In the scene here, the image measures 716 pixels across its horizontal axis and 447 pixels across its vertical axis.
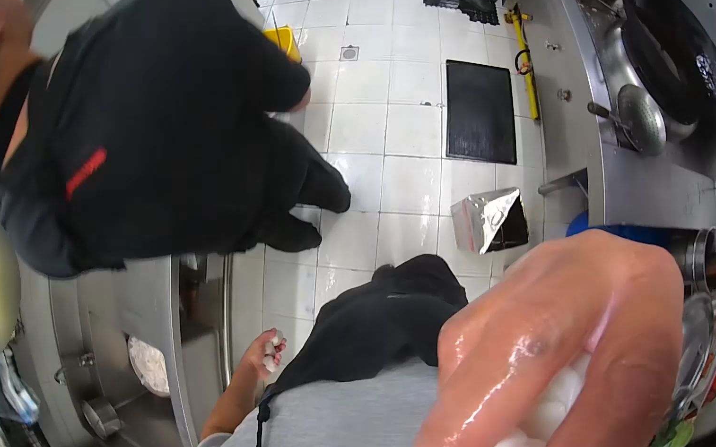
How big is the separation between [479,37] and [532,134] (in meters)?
0.685

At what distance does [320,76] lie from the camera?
1.519 m

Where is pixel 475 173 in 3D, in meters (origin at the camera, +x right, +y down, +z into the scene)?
(0.591, -0.249, 1.368)

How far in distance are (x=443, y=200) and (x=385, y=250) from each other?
0.372m

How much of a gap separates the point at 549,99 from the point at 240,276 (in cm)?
171.0

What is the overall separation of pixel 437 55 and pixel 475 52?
238 millimetres

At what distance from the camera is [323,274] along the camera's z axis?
4.768 feet

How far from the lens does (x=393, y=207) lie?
142.7 cm

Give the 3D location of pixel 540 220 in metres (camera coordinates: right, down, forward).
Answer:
(0.970, -0.007, 1.333)

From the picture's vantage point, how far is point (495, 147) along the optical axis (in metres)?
1.371

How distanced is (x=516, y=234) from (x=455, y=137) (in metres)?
0.628

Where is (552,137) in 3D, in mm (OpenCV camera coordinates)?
(758, -326, 911)

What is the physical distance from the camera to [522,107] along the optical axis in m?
1.337

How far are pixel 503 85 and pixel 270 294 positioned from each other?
172.3cm

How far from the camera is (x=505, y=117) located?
135.6 centimetres

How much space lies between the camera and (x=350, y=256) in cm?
143.1

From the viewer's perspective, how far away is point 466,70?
55.46 inches

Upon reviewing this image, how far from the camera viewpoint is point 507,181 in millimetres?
1352
